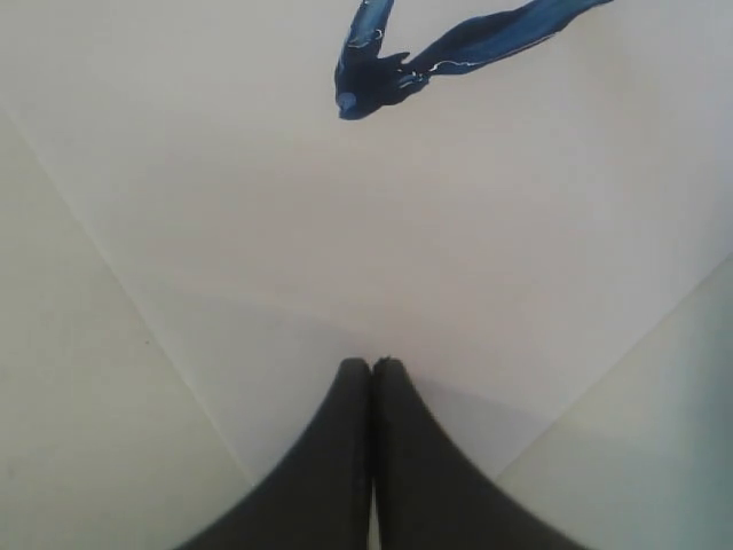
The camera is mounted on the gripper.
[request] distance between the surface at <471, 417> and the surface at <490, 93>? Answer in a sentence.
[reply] A string stretched from the surface at <471, 417> to the surface at <490, 93> would measure 4.1 in.
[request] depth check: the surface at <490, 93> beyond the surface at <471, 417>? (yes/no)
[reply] Yes.
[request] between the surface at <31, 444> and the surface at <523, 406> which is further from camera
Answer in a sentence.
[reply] Between the surface at <523, 406> and the surface at <31, 444>, the one that lies farther from the camera is the surface at <523, 406>.
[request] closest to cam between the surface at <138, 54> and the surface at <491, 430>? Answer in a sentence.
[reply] Of the surface at <491, 430> and the surface at <138, 54>, the one nearer the lens is the surface at <491, 430>.
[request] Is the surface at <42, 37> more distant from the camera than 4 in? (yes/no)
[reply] Yes.
